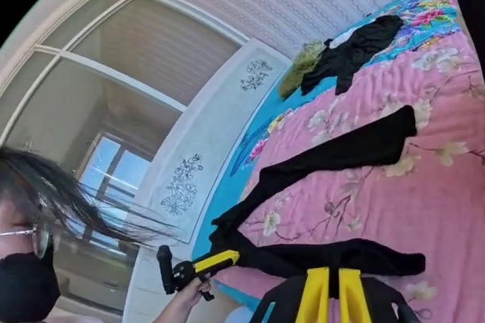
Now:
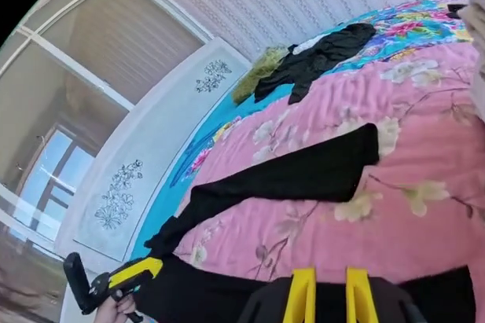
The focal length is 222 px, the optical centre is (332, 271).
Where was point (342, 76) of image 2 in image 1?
[379, 67]
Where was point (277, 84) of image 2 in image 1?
[321, 77]
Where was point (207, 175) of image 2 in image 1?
[270, 159]
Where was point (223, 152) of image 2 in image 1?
[281, 139]
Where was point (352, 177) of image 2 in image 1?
[397, 146]
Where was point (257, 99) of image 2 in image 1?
[304, 92]
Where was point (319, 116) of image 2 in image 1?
[365, 103]
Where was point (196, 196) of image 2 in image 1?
[265, 176]
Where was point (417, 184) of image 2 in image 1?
[445, 145]
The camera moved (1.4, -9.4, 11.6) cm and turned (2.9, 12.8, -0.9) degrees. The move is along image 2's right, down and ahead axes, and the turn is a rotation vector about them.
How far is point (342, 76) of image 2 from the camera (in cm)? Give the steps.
Match in image 1: (379, 67)
Lens distortion: too large to triangulate
Estimated depth ~ 53.6 cm
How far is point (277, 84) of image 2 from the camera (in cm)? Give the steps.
Match in image 1: (321, 77)
Lens distortion: too large to triangulate
Estimated depth ~ 81.4 cm
